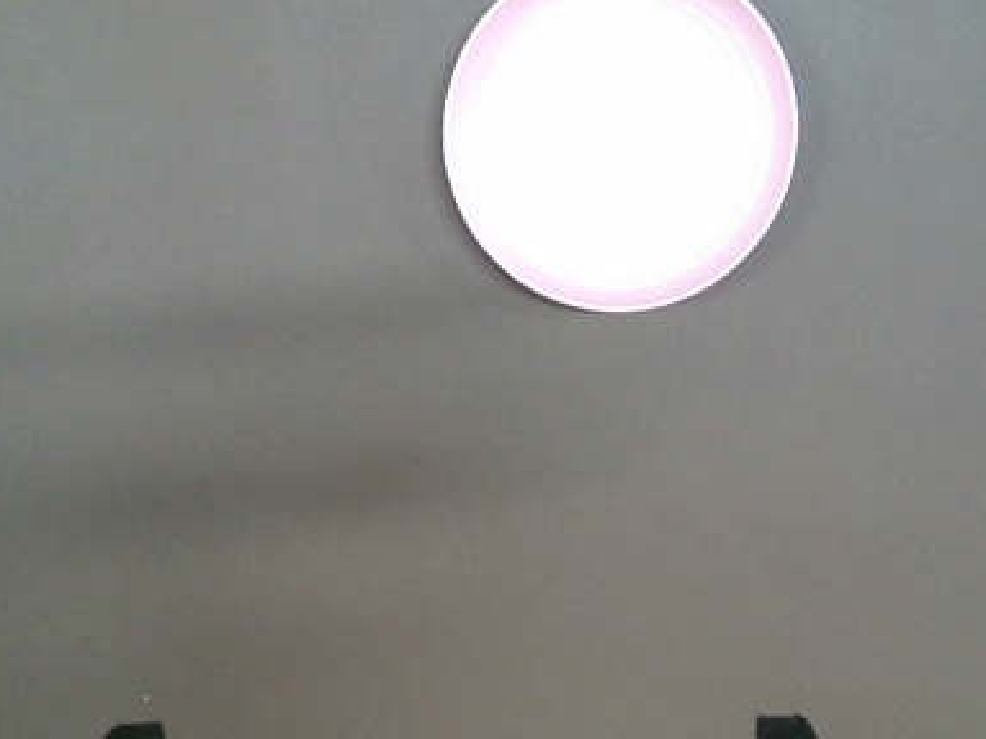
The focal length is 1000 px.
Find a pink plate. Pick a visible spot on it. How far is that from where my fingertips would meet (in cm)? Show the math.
Where the fingertips would meet: at (463, 735), depth ~ 16.4 cm
Pink plate: at (621, 130), depth ~ 56.6 cm
Ahead = object depth - fingertip depth = 56.6 - 16.4 = 40.2 cm
Right of the fingertips ~ 6.4 cm
Down from the fingertips ~ -19.7 cm
Total distance = sqrt(ahead**2 + right**2 + down**2) = sqrt(40.2**2 + 6.4**2 + (-19.7)**2) = 45.2 cm
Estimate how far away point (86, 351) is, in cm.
60.2
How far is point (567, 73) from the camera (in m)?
0.558
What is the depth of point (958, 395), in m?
0.611
